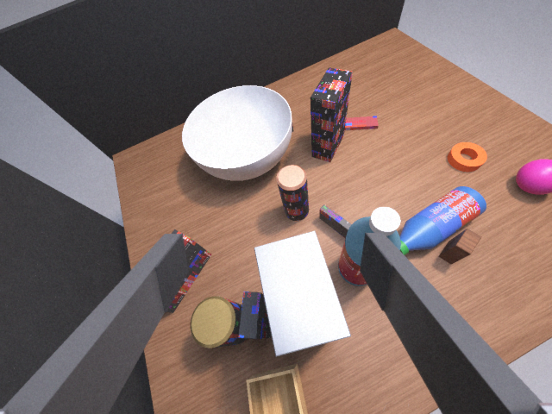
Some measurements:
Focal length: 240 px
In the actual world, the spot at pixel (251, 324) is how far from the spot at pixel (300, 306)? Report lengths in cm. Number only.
14.1
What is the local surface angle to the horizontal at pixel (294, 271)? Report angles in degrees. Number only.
0
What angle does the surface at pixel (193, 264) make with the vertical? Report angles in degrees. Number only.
0
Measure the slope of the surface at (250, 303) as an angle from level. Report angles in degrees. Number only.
0
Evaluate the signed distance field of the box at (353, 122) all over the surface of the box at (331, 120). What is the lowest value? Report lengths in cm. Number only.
1.7
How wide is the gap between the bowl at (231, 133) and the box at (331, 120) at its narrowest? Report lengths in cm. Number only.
4.0
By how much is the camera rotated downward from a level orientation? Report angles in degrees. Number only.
61
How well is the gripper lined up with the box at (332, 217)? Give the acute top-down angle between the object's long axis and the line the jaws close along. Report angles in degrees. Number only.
46
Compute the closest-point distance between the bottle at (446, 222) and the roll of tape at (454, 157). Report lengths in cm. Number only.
7.7
